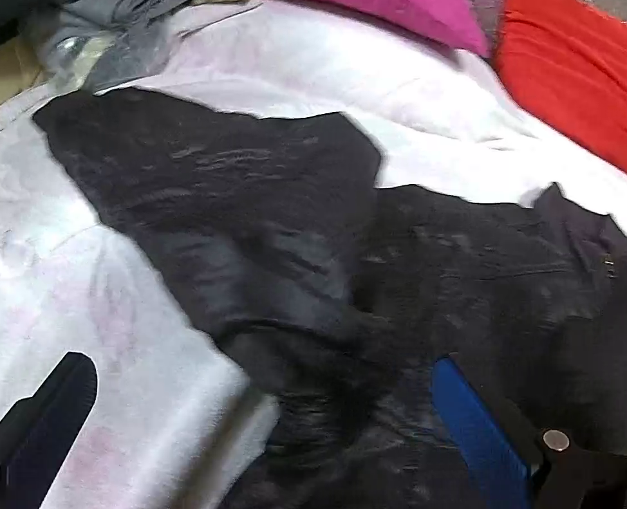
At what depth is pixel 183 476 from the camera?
6.18 inches

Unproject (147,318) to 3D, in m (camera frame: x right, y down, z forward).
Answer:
(-0.095, 0.038, 0.213)

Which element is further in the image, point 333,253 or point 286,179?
point 286,179

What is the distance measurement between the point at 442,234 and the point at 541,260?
0.313 ft

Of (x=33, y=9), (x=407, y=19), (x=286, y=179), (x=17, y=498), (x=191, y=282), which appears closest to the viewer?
(x=17, y=498)

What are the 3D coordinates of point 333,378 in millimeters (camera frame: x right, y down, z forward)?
(9, 53, 165)

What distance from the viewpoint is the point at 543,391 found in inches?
8.36

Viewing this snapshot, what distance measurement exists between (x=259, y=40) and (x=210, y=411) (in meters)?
0.467

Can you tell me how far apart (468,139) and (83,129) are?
438 mm

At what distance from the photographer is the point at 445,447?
18.0 cm

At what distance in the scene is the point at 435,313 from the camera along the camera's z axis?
235 mm

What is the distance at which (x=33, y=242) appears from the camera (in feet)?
0.767

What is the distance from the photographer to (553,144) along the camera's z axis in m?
0.509

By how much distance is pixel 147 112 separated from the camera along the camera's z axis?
1.042ft

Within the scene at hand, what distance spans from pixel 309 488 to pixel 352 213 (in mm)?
138

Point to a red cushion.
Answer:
(579, 58)

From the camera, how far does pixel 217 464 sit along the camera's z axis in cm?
16.8

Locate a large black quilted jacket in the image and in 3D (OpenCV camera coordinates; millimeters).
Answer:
[444, 289], at (86, 23, 249)

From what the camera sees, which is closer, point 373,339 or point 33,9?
point 373,339
